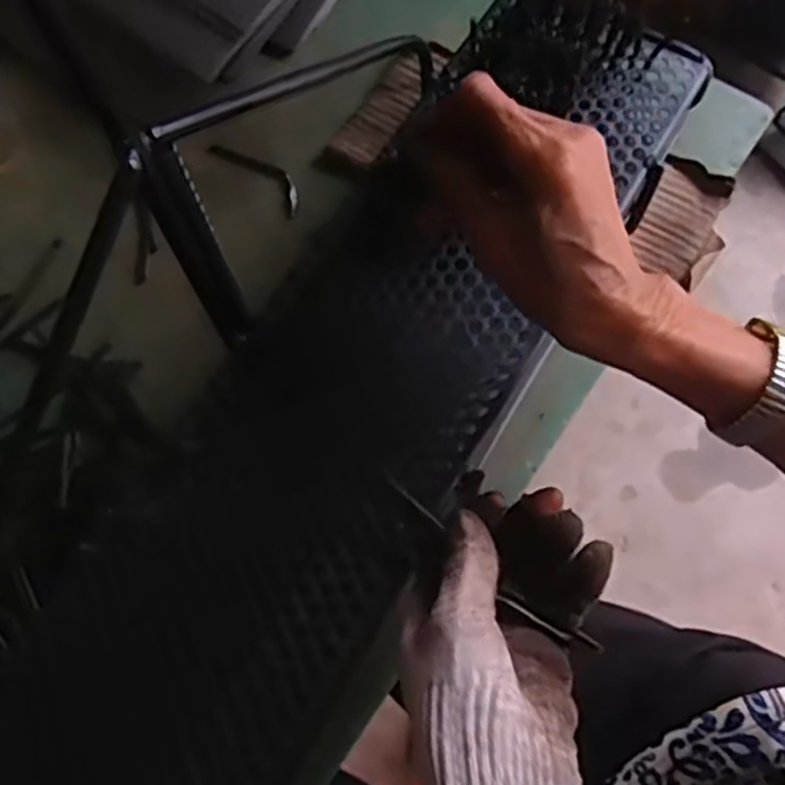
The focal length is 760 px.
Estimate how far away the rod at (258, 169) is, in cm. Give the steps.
Edge pixels: (213, 145), (296, 213)
Real size ≈ 7.6 cm
Size in the image = √((296 - 213)² + (213 - 145)²) = 107 px
Depth = focal length · real size / size in the image = 760 · 7.6 / 107 = 54.0 cm
